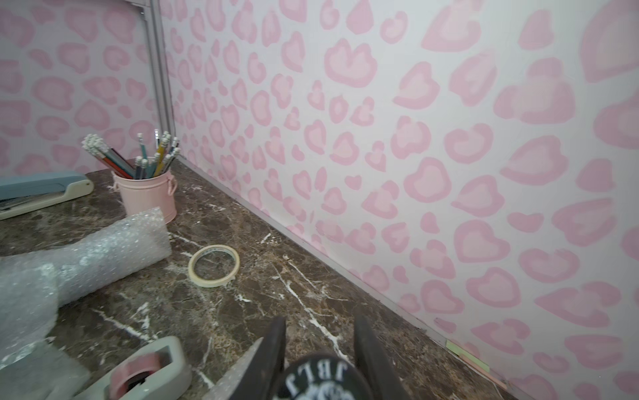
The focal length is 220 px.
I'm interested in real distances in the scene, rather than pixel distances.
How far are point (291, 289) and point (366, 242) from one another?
0.591 feet

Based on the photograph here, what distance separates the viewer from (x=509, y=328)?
0.37m

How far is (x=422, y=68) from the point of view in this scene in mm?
332

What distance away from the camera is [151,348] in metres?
0.28

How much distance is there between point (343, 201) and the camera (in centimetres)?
47.9

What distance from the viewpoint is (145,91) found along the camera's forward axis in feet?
2.21

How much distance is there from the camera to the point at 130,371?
24.6cm

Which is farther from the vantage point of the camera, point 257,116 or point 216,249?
point 257,116

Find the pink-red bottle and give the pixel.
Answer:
(320, 377)

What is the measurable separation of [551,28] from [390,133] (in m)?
0.21

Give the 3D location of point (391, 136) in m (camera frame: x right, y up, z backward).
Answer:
(0.127, 0.103, -0.385)

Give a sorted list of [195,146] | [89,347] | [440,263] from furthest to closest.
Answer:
[195,146], [440,263], [89,347]

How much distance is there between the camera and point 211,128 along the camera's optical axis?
647mm

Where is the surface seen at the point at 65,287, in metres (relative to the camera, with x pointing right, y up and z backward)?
(-0.360, -0.115, -0.317)

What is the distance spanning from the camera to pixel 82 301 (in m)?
0.35

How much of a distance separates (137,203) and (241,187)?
0.828 ft

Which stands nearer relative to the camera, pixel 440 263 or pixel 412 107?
pixel 412 107

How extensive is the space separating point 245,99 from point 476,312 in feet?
2.08
